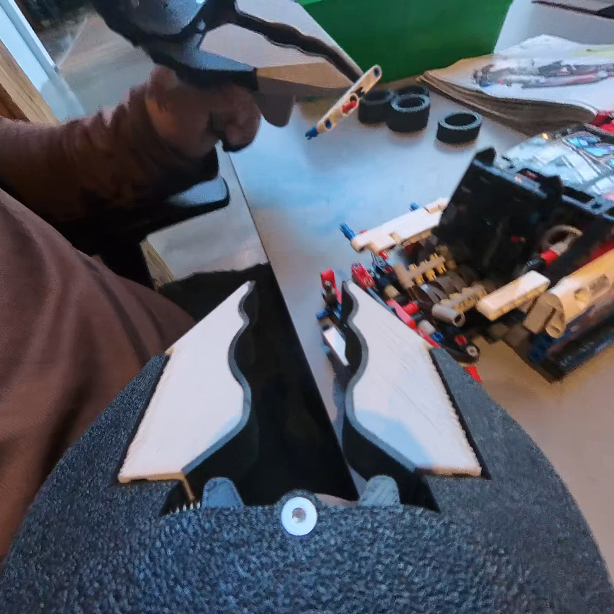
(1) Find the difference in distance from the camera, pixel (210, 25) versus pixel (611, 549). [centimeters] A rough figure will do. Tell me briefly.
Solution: 9 cm more distance.
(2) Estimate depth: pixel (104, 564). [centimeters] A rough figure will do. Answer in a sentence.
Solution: The camera is 4 cm from pixel (104, 564).
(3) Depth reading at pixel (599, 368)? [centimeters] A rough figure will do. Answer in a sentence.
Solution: It's 18 cm away.
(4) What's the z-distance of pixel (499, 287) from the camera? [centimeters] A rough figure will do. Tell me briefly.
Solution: Roughly 18 cm.
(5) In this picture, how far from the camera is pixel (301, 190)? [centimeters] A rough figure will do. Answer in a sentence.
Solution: It's about 32 cm away.
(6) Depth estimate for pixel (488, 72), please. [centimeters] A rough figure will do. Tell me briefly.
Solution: Looks like 39 cm.
